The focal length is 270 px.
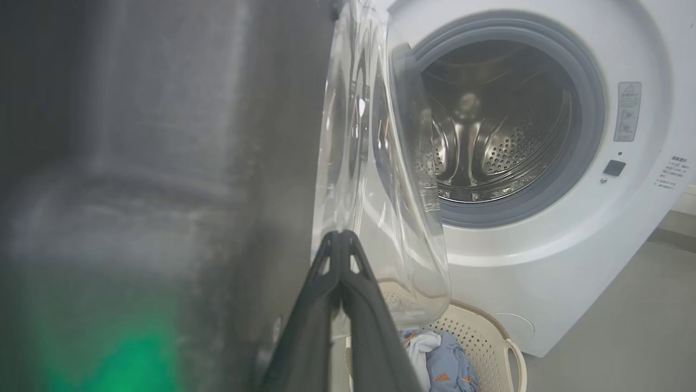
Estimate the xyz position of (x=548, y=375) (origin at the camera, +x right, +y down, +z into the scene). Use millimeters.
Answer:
(421, 388, 548)

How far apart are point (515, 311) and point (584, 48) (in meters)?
0.46

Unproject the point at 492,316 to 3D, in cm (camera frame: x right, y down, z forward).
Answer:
(29.3, 25.4, 54.1)

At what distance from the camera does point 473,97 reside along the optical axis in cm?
41.6

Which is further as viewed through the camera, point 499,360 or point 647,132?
point 499,360

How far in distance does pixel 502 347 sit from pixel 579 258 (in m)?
0.20

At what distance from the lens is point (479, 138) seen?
44.6 cm

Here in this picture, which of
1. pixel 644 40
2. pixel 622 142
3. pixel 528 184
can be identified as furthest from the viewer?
pixel 528 184

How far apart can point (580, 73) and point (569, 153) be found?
11.1 cm

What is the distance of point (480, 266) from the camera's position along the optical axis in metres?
0.50

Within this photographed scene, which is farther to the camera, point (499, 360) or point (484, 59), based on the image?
point (499, 360)

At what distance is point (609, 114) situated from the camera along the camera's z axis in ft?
1.13

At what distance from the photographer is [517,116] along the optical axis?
1.334 ft

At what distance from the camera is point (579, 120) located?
0.36 meters

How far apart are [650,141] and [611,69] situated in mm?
111

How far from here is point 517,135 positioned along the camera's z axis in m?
0.42

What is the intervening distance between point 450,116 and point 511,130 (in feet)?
0.31

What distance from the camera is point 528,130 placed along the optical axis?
40.8 cm

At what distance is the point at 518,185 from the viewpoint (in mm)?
444

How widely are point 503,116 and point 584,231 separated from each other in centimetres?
22.1

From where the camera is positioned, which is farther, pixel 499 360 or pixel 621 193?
pixel 499 360

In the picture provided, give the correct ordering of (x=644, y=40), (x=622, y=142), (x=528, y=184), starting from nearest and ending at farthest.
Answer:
(x=644, y=40)
(x=622, y=142)
(x=528, y=184)

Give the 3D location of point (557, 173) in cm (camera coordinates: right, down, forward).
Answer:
(31.7, -2.6, 40.1)
